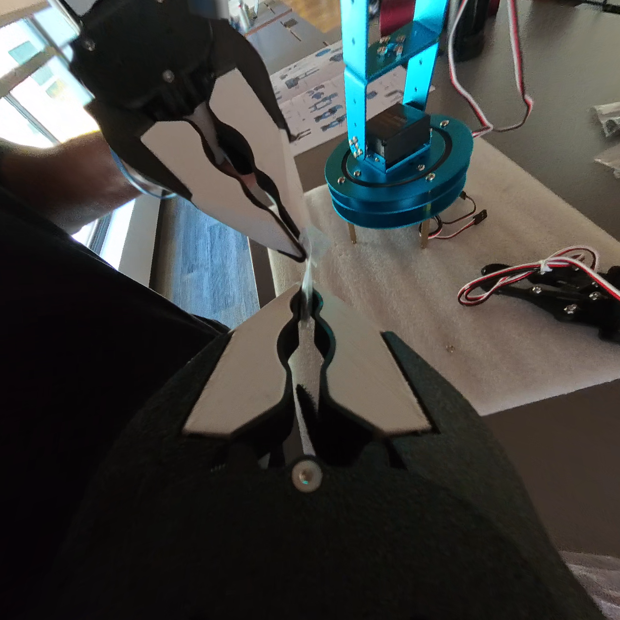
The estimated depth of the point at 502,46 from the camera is 0.402 m.
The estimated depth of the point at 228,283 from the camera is 1.914 m.
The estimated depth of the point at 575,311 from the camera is 0.179 m.
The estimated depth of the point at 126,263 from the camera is 1.934 m.
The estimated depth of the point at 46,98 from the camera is 2.197 m.
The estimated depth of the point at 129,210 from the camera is 2.266 m.
